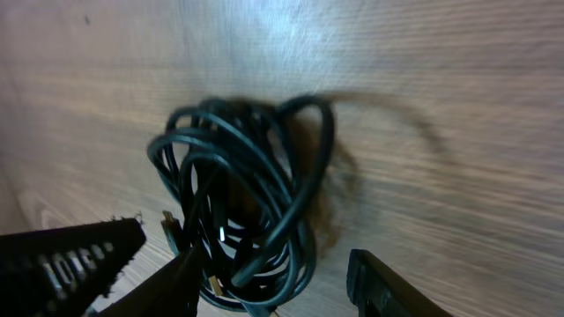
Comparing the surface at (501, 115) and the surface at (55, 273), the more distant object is the surface at (55, 273).
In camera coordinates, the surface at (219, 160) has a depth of 15.0 cm.
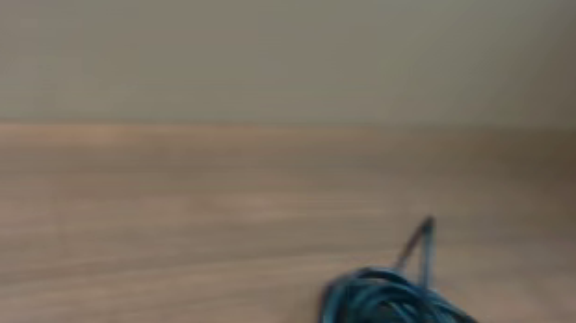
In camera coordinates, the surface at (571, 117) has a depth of 89.3 cm.
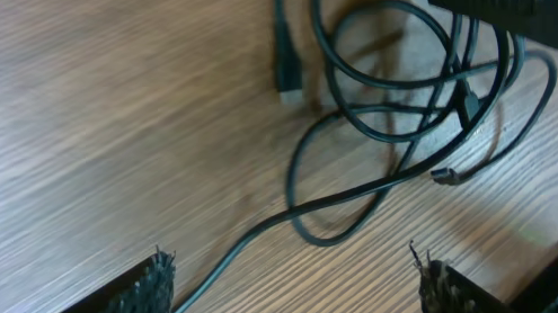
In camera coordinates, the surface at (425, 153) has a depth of 27.6 cm.
